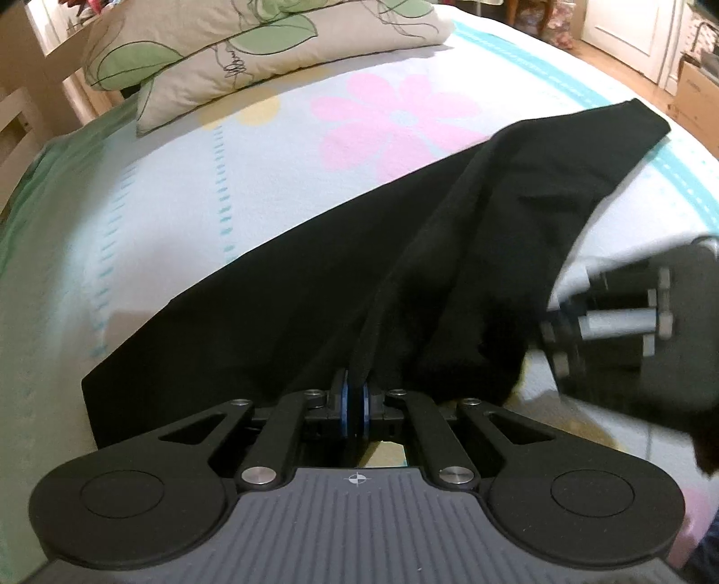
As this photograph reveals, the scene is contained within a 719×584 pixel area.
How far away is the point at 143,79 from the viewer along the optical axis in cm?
36.1

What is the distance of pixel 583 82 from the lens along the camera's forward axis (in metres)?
0.408

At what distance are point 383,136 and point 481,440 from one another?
1.069ft

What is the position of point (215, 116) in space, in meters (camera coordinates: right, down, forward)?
(-0.215, -0.269, 0.410)

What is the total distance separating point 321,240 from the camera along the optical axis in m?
0.239

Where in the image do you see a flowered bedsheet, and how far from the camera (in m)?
(224, 179), 0.316 m

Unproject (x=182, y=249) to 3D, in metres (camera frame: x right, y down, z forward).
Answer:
(-0.160, -0.042, 0.267)

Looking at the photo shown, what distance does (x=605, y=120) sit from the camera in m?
0.300

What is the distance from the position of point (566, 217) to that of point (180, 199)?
0.375 m

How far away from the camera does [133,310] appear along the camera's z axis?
0.236 meters

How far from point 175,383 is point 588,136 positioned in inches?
18.11

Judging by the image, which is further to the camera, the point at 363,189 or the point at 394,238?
the point at 363,189

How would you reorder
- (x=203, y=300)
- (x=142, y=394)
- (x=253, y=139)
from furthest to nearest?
(x=253, y=139) > (x=203, y=300) > (x=142, y=394)

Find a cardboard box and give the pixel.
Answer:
(694, 90)

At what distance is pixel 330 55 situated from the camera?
445 millimetres

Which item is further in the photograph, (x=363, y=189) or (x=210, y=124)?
(x=210, y=124)

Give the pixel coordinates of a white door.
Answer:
(629,32)

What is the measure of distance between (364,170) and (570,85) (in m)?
0.453

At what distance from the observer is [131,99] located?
557 mm

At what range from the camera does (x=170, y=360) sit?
0.194m
